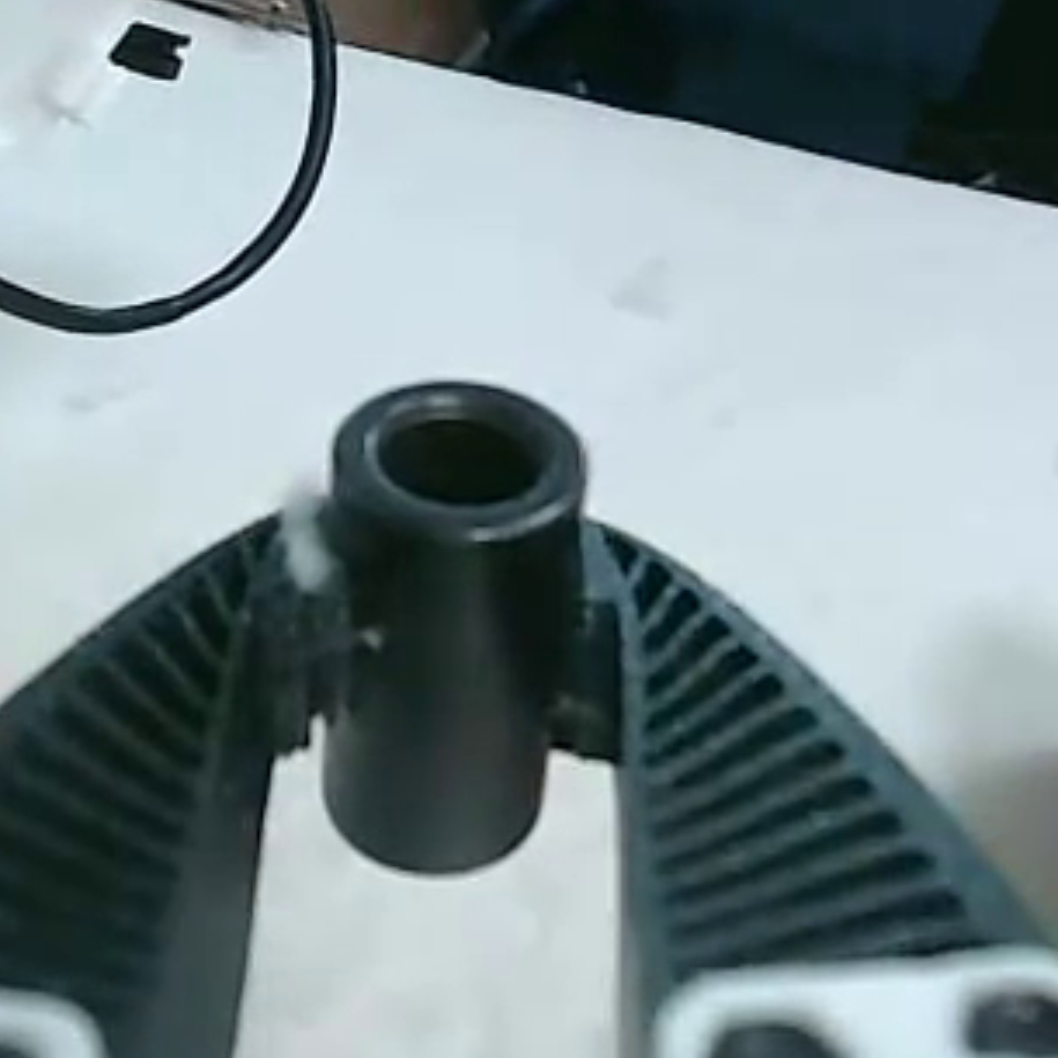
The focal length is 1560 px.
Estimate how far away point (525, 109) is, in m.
0.492
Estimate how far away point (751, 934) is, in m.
0.085
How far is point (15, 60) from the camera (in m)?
0.247
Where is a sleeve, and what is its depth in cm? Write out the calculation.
Pixel: (452, 615)
Opposite edges: (345, 629), (581, 629)
Size in pixels = 581 - 345 = 236 px
Real size ≈ 1.8 cm
Distance from the camera = focal length × real size / size in pixels = 1560 × 1.8 / 236 = 11.9 cm
